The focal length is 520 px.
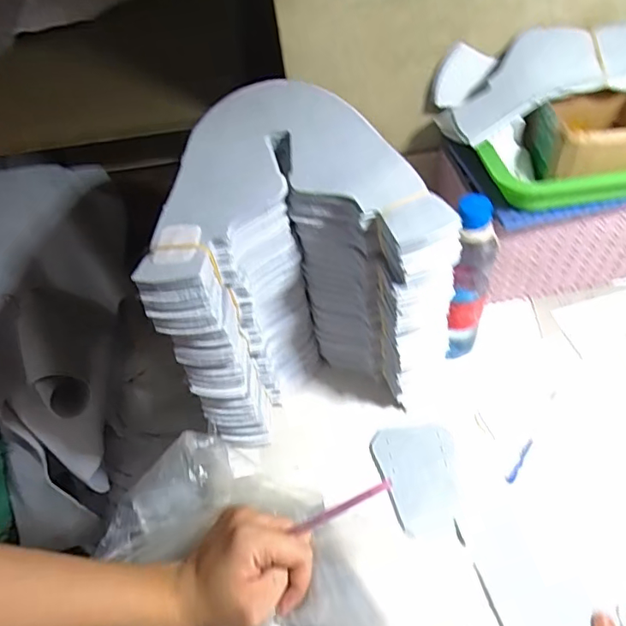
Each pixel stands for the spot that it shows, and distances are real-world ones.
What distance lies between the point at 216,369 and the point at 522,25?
0.503 meters

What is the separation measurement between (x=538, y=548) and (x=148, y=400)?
0.627 m

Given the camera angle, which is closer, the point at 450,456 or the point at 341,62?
the point at 450,456

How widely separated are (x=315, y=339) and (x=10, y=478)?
24.77 inches

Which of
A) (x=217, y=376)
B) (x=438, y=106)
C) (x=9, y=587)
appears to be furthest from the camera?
(x=438, y=106)

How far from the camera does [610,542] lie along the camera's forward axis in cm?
50.1

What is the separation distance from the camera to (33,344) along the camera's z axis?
2.817 ft

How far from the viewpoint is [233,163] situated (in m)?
0.488

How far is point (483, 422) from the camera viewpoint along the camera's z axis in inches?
22.74

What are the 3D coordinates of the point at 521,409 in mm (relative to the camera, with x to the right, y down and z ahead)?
(234, 108, 586)

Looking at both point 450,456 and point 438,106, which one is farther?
point 438,106

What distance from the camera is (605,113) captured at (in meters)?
0.569

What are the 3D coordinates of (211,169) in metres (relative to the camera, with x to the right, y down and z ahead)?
(-0.095, -0.134, 0.485)

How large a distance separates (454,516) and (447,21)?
1.696 feet

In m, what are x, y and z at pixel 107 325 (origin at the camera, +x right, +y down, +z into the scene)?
(-0.321, 0.019, 0.825)

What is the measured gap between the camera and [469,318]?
1.865 feet

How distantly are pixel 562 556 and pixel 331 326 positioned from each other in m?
0.312

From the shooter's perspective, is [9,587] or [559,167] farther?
[559,167]

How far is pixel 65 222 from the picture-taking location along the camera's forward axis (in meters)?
0.824

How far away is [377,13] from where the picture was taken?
559 mm

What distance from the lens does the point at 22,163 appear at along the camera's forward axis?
0.885 meters

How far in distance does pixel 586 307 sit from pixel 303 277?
368mm

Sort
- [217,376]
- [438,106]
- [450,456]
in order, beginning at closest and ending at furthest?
1. [217,376]
2. [450,456]
3. [438,106]
